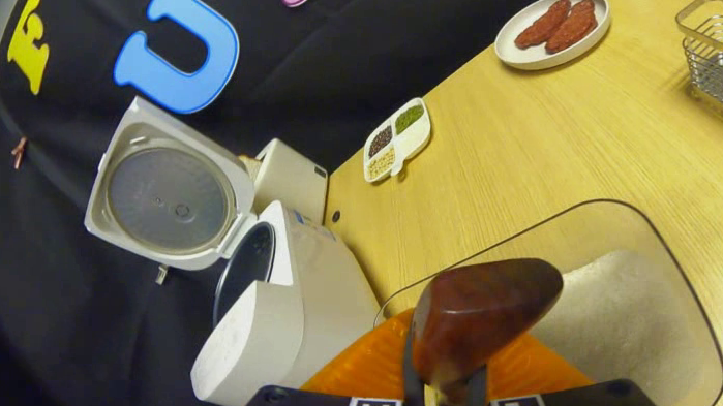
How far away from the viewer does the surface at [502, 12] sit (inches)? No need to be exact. 21
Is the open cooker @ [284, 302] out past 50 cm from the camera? no
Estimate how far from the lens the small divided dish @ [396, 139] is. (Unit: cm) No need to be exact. 57
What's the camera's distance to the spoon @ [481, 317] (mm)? 68
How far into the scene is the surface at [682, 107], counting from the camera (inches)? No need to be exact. 7
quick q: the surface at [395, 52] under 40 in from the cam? yes
